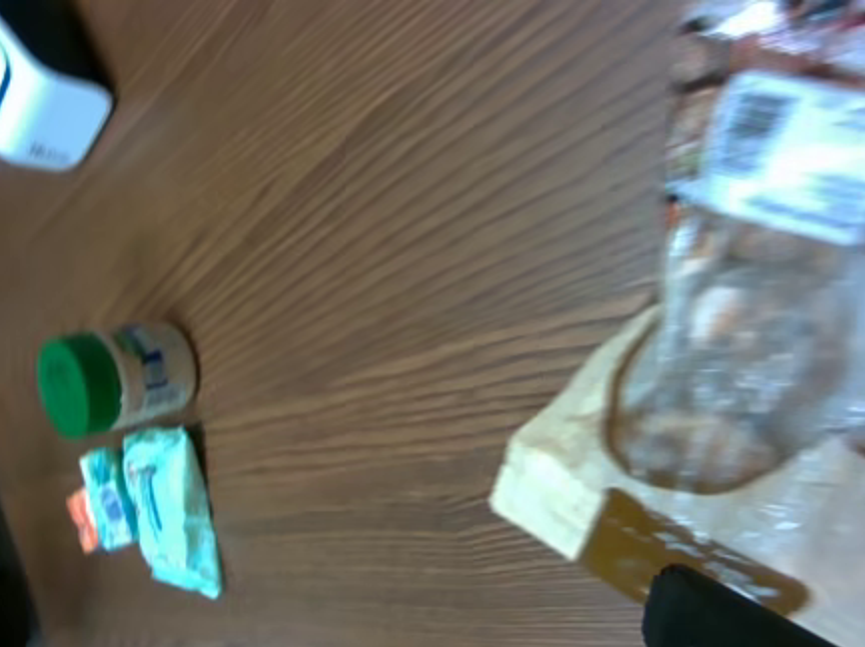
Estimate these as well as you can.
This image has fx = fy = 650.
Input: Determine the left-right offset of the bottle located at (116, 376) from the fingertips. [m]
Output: Roughly 0.139 m to the left.
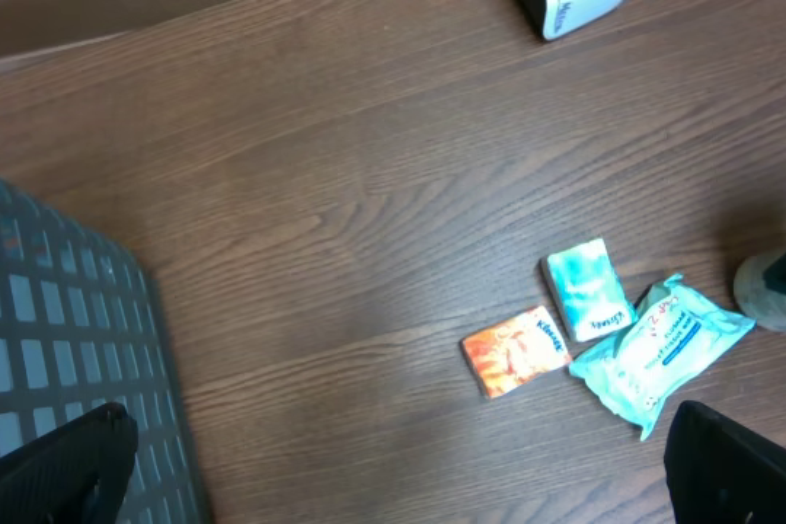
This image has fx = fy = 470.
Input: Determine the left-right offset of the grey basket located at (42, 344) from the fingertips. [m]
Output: Roughly 0.184 m to the left.
